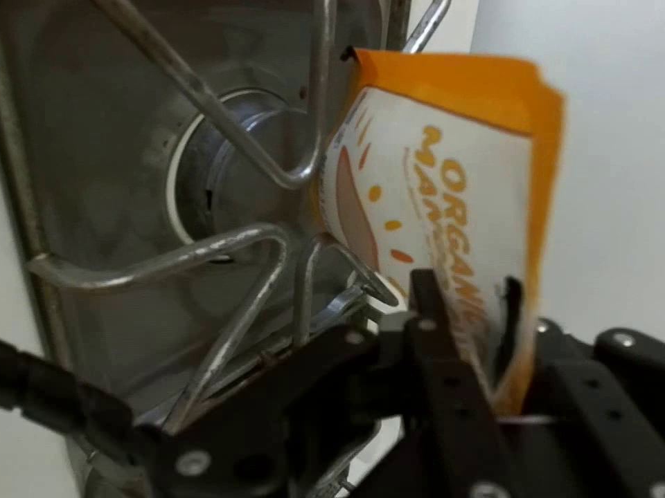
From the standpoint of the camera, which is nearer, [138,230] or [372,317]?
[138,230]

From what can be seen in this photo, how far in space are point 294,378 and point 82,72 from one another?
13.4 centimetres

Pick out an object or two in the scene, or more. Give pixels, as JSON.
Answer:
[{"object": "packet", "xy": [438, 158]}]

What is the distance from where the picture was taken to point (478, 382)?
9.6cm

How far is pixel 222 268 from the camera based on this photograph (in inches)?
10.48

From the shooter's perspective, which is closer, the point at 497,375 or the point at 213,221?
the point at 497,375

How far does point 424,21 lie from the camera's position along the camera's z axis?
0.839 feet

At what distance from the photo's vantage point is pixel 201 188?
0.236 meters

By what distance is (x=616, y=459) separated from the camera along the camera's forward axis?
73mm

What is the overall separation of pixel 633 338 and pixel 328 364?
0.072 metres

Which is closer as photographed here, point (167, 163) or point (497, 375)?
point (497, 375)

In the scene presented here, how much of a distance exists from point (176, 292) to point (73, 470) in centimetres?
8.9

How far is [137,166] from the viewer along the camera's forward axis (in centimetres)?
20.5

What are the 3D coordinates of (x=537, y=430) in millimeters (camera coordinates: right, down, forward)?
(38, 33, 91)

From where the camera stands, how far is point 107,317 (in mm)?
220

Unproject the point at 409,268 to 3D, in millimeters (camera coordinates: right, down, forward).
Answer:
(25, 6, 165)

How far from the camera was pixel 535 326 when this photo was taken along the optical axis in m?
0.115

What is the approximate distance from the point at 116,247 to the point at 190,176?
44 millimetres
